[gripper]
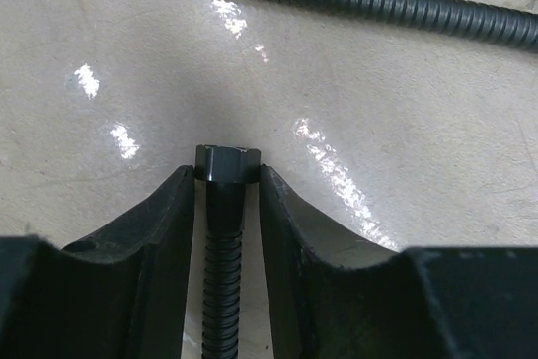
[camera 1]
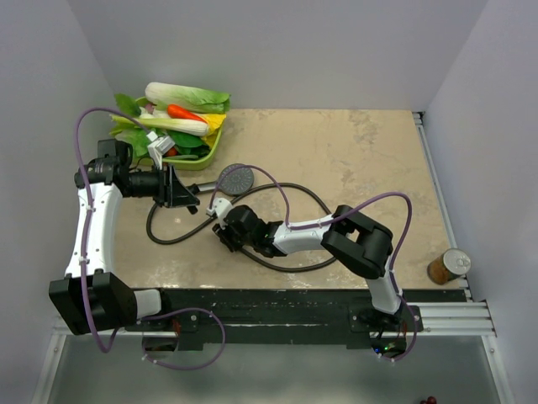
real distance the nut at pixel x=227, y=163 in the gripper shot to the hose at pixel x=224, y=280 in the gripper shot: 4 cm
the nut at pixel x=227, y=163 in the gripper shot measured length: 2 cm
